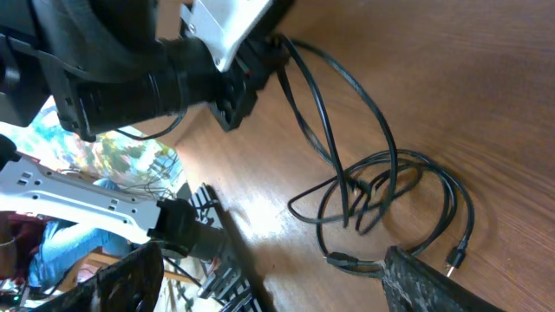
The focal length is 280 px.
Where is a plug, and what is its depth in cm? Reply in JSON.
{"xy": [338, 259], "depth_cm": 39.2}
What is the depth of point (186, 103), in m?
0.220
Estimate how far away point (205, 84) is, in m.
0.225
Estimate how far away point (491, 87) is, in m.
0.367
